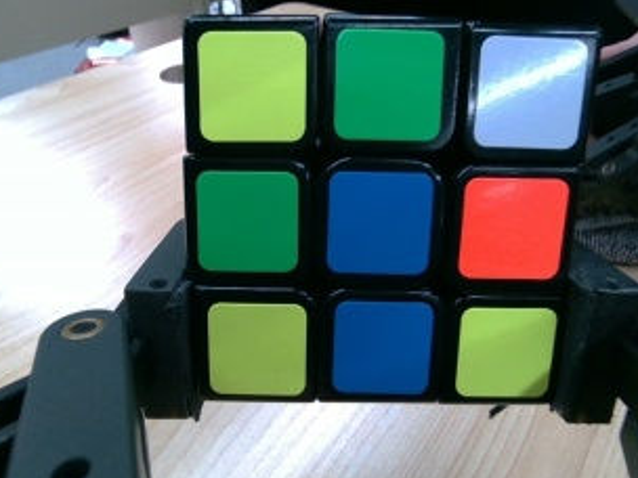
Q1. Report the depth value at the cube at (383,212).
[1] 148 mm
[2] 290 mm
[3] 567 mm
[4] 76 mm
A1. 4

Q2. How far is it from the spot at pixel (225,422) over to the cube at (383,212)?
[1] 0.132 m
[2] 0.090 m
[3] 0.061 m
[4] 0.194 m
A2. 1

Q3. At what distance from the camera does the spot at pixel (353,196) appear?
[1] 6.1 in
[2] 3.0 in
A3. 2

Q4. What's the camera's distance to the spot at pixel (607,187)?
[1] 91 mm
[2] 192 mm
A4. 2

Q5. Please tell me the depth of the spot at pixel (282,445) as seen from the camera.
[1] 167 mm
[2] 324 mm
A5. 1

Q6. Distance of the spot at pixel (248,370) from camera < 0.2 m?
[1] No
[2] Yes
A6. 2

